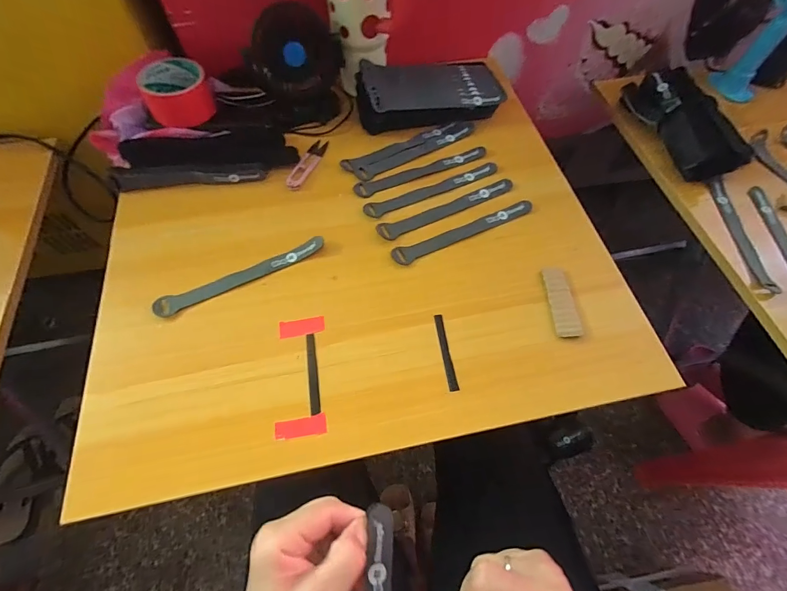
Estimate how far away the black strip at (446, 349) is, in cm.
38.9
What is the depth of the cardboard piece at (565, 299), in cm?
40.9
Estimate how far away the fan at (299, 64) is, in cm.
50.2
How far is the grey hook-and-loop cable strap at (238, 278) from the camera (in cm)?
42.8
